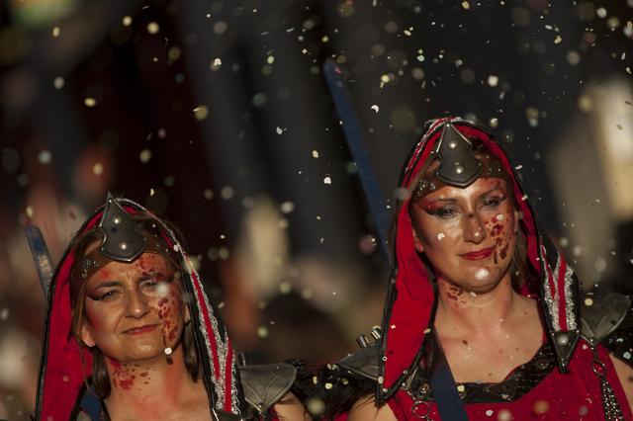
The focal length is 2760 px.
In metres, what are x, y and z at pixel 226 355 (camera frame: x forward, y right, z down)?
(11.01, -0.36, 0.58)

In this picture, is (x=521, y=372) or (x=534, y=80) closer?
(x=521, y=372)

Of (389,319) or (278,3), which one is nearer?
(389,319)

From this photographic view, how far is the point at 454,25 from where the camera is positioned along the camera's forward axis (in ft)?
57.1

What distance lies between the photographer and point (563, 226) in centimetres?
1794

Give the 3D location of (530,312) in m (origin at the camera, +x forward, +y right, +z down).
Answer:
(11.09, 0.86, 0.41)

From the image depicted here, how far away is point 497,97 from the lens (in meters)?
17.3

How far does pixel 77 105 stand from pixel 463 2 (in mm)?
2922

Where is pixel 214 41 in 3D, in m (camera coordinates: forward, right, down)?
(18.89, -0.70, -1.16)

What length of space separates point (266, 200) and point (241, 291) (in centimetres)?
66

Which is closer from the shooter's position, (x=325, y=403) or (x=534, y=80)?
(x=325, y=403)

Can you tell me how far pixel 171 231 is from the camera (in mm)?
11164

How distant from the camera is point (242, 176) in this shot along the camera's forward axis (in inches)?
742

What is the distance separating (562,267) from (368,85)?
723 centimetres

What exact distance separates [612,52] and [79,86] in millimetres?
3675

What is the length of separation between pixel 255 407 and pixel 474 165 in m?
1.29

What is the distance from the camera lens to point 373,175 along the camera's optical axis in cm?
1106

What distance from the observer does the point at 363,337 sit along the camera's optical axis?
11.4 m

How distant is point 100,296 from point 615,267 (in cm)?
681

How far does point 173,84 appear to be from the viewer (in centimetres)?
1866

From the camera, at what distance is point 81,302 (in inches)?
428
